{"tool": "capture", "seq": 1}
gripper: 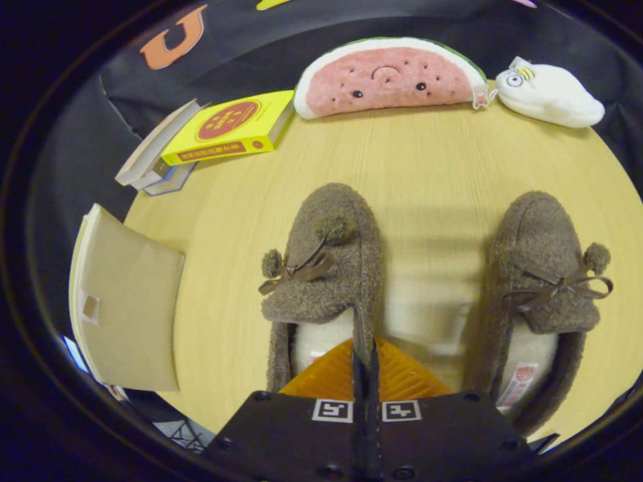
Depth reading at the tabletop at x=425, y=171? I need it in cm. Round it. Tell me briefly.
23 cm, roughly.
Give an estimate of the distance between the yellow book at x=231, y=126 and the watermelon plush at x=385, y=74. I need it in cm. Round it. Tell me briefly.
It comes to 27 cm.
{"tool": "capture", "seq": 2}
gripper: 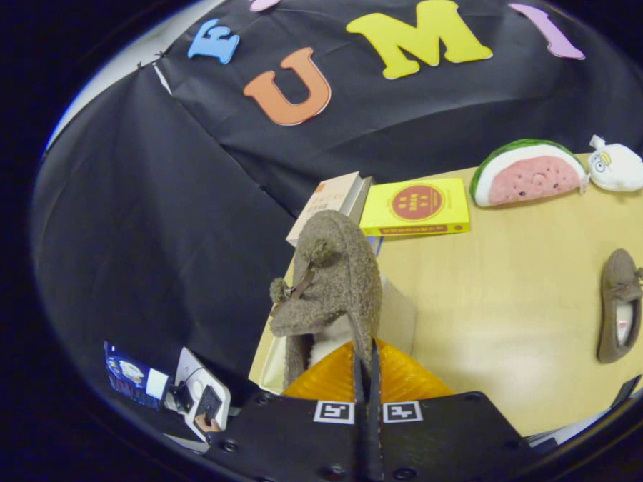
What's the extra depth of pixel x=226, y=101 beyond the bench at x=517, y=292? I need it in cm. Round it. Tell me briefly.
Roughly 47 cm.
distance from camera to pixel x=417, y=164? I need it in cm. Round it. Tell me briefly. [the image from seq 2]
Depth: 73 cm.
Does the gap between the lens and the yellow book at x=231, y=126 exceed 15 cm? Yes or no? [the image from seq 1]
Yes
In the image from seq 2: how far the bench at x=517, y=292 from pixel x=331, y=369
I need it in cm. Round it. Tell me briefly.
The distance is about 39 cm.
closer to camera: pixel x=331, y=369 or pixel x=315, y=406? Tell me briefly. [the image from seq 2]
Pretty sure it's pixel x=315, y=406.
